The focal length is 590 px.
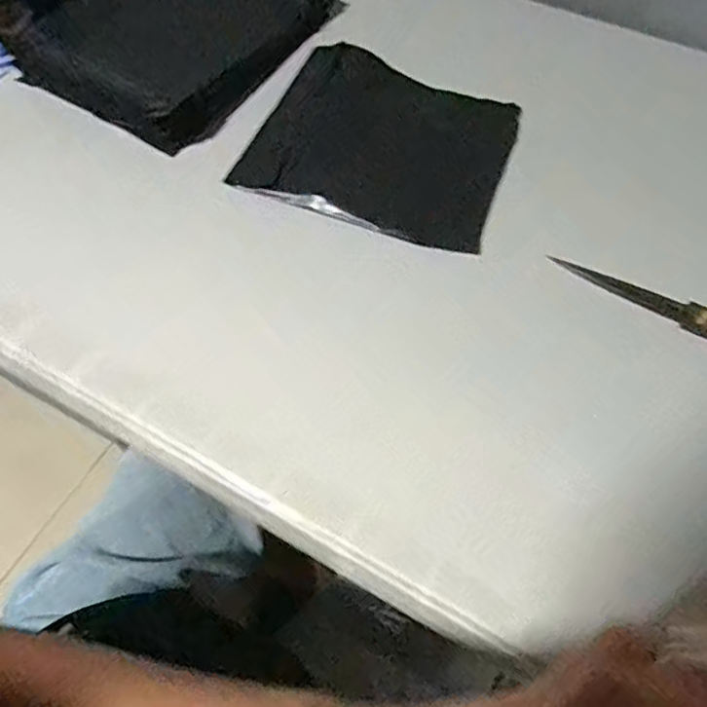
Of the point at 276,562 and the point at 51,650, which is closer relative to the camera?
the point at 51,650

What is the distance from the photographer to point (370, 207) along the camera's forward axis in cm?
49.0

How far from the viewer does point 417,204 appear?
49.7 cm

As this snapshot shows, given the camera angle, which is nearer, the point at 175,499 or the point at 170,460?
the point at 170,460

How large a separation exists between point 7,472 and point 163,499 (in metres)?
1.11

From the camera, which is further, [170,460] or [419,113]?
[419,113]

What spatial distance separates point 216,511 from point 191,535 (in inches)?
1.21

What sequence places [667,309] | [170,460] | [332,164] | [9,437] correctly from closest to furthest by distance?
1. [170,460]
2. [667,309]
3. [332,164]
4. [9,437]

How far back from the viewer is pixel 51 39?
0.60 m

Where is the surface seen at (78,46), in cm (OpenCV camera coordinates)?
(-27.9, -31.2, 60.2)

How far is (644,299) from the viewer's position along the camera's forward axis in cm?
44.9

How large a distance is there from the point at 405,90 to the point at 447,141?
0.227 ft

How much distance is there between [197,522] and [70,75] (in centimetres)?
46.5

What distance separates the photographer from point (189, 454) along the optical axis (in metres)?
0.39

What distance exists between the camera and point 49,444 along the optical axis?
1.47m

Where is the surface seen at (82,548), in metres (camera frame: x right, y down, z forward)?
(-0.234, 0.169, 0.513)

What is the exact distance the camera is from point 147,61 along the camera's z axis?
0.62 m

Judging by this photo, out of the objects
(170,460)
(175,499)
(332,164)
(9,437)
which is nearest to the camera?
(170,460)

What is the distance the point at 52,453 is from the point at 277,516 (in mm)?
1307

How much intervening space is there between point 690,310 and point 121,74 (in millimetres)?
579

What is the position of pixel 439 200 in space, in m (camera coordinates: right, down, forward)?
(0.073, -0.129, 0.500)

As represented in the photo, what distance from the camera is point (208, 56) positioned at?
2.036 feet

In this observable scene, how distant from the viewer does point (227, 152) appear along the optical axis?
525mm
